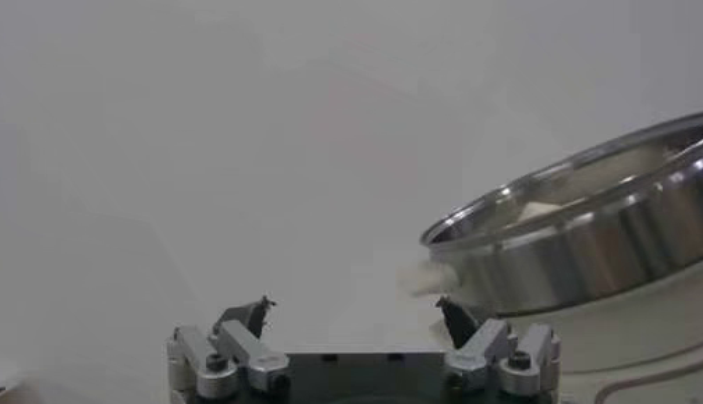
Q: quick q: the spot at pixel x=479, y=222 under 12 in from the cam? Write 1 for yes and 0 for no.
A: 0
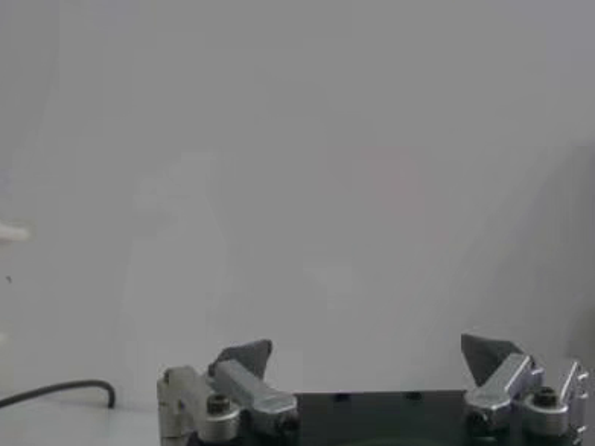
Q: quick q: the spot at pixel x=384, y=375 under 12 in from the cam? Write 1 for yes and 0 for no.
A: 0
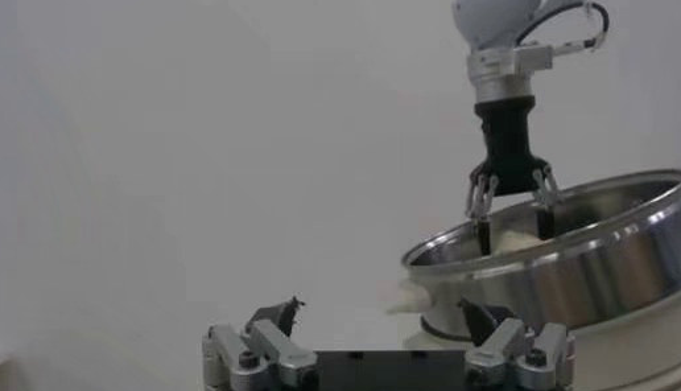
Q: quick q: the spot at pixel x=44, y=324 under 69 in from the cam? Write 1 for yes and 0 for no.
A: 1
